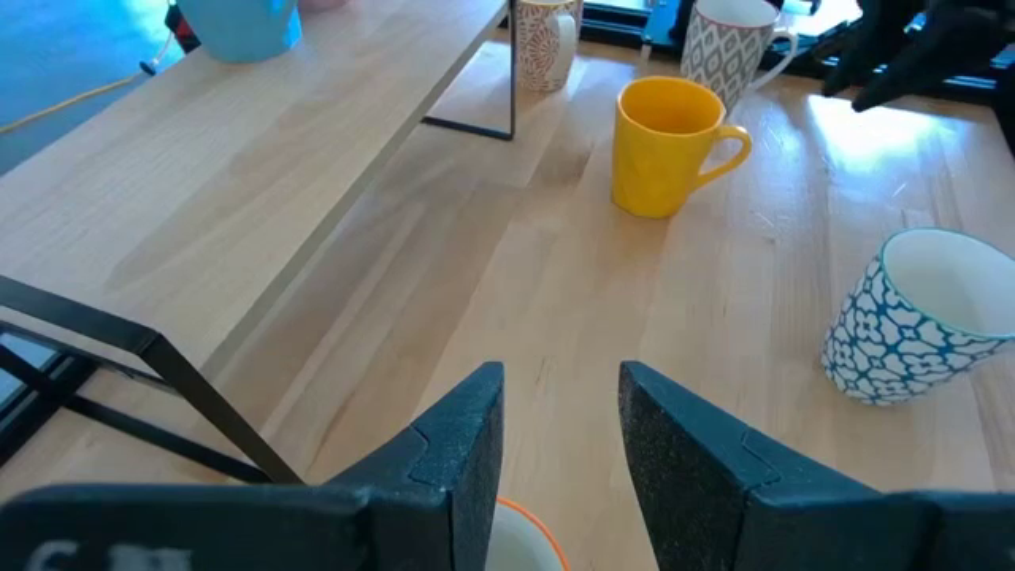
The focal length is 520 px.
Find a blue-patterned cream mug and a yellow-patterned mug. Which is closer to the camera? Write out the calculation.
Blue-patterned cream mug: pixel (925, 319), depth ~ 28.5 cm
Yellow-patterned mug: pixel (671, 102), depth ~ 45.7 cm
Compare the depths: 28.5 < 45.7
Answer: blue-patterned cream mug
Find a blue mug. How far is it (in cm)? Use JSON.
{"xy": [248, 30], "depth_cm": 35.7}
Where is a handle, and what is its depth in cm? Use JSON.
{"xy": [731, 132], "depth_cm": 43.1}
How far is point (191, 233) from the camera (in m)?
0.264
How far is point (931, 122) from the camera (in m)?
0.581
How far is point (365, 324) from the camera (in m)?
0.408
